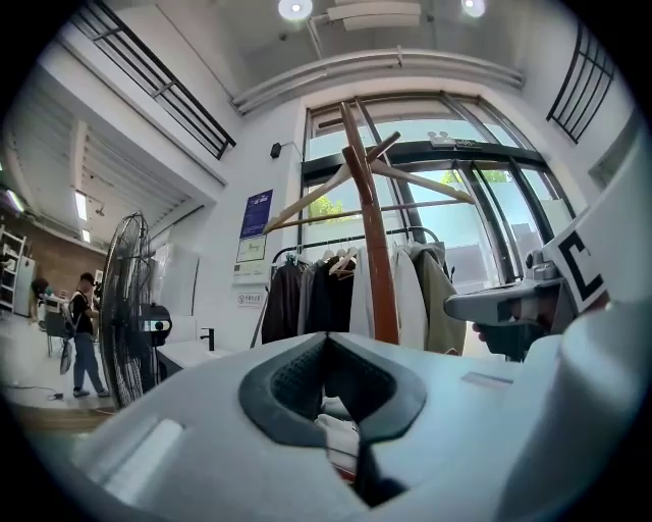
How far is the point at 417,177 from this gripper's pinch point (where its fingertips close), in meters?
0.32

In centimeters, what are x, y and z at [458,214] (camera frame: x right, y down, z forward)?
(116.0, -40.2, 106.6)

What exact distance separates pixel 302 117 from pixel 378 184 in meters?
1.70

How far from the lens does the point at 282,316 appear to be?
624 millimetres

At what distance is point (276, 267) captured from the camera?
733 millimetres

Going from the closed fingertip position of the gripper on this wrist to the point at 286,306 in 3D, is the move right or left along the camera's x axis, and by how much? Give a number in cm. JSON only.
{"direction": "left", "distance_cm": 18.0}

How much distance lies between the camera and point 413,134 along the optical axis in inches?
52.87

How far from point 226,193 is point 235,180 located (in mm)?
174

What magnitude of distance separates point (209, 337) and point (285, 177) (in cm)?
146.4

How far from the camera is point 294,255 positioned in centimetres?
84.2

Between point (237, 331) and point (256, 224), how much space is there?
33.30 inches

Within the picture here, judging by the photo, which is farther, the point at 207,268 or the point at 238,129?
the point at 238,129

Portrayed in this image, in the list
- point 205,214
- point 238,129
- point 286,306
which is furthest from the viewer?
point 238,129

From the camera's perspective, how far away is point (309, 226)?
1.44 metres

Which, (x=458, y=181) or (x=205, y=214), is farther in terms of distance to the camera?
(x=205, y=214)

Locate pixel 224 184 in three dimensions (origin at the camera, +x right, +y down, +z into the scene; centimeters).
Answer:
(-122.9, -93.4, 156.4)

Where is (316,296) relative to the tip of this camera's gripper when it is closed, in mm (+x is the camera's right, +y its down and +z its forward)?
(-47, 93, 510)

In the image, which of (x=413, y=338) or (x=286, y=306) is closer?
(x=413, y=338)

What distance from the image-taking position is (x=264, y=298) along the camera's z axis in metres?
1.00

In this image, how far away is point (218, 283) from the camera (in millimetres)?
1164

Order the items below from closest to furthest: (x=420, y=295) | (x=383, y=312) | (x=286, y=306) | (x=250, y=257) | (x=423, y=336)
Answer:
(x=383, y=312) → (x=423, y=336) → (x=420, y=295) → (x=286, y=306) → (x=250, y=257)

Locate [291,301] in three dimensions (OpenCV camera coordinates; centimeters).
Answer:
(-15.4, 18.5, 67.8)

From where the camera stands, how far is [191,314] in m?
1.18

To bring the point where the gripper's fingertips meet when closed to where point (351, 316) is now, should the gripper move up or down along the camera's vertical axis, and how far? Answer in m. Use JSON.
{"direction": "down", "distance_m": 0.154}

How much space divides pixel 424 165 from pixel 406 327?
1.59m

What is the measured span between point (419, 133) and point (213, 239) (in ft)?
8.39

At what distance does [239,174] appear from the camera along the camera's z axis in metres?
1.51
